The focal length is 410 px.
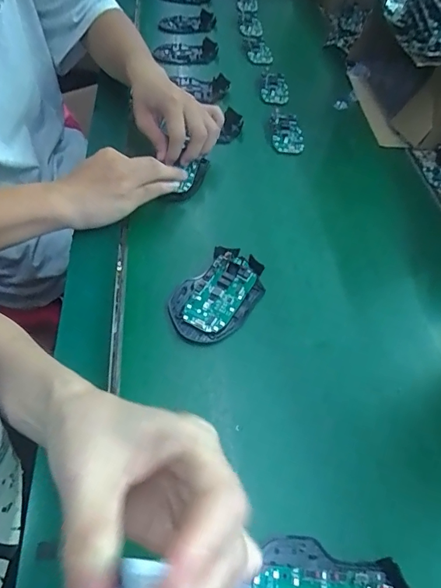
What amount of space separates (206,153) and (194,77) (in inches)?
8.98

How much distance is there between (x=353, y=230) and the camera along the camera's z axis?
1.657 ft

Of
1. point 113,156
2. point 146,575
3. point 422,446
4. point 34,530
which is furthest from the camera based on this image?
point 113,156

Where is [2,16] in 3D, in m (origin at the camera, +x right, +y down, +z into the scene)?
(-0.268, -0.340, 0.507)

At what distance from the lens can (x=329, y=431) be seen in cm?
43.2

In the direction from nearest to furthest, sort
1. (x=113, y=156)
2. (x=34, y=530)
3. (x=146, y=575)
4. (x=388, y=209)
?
(x=146, y=575), (x=34, y=530), (x=113, y=156), (x=388, y=209)

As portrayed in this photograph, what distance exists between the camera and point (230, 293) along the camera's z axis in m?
0.41

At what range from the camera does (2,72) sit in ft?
1.73

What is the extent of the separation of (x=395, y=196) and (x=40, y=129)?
533mm

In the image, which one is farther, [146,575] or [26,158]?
[26,158]

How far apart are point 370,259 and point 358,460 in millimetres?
220

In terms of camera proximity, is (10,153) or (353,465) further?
(10,153)

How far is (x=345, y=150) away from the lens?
2.111 feet

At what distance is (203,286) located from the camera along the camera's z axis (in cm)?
41.9

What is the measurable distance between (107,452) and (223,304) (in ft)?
0.81

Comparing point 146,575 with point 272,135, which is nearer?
point 146,575

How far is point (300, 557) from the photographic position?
288mm

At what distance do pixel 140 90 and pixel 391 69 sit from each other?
393 mm

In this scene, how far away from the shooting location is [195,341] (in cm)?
38.6

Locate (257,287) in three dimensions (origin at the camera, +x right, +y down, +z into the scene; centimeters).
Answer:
(3.8, -0.6, 42.9)

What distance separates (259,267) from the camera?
0.44 metres

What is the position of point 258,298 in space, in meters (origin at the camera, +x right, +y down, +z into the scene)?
(0.039, 0.005, 0.427)

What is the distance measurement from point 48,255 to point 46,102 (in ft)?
0.80
